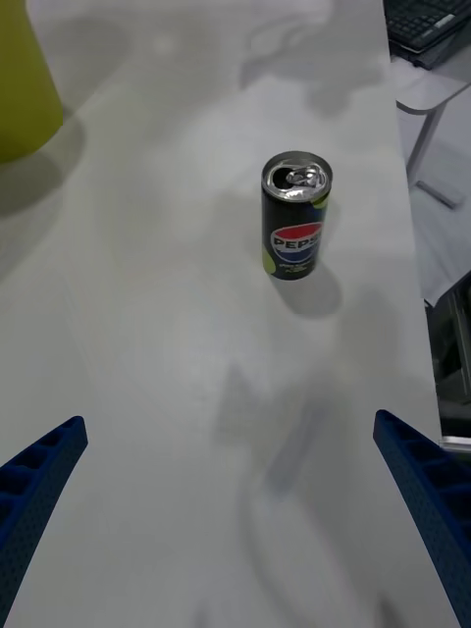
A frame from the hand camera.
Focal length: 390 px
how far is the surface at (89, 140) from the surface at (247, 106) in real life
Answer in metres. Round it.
0.21 metres
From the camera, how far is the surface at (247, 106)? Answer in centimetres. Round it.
49 centimetres
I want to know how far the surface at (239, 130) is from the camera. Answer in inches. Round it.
19 inches
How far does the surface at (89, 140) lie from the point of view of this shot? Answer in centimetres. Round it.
48 centimetres
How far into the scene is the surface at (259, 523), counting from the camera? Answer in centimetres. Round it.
26 centimetres
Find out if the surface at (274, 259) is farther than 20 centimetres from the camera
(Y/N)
Y
